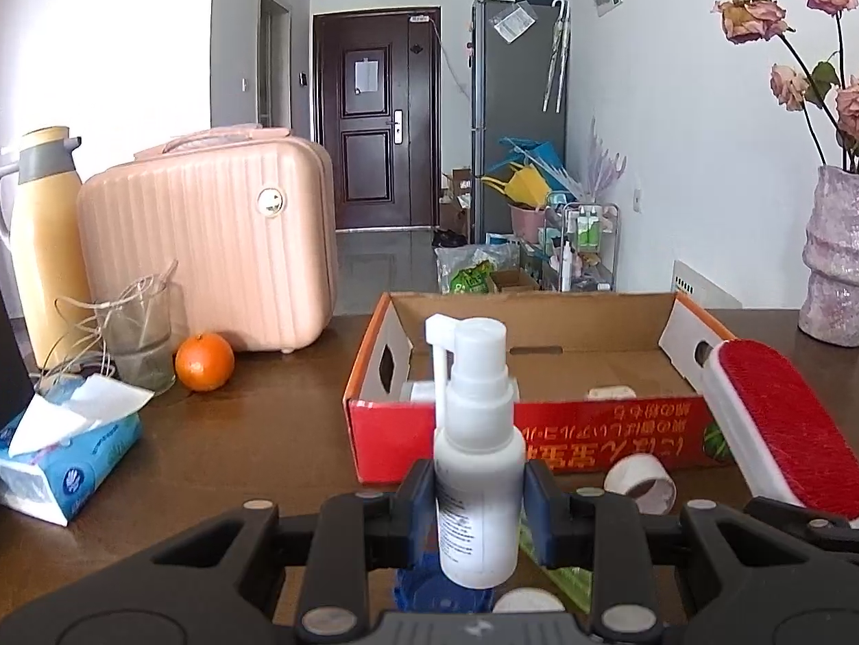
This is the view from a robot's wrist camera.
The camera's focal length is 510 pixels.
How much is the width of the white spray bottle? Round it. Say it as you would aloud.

One inch

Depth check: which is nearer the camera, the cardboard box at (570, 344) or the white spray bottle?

The white spray bottle

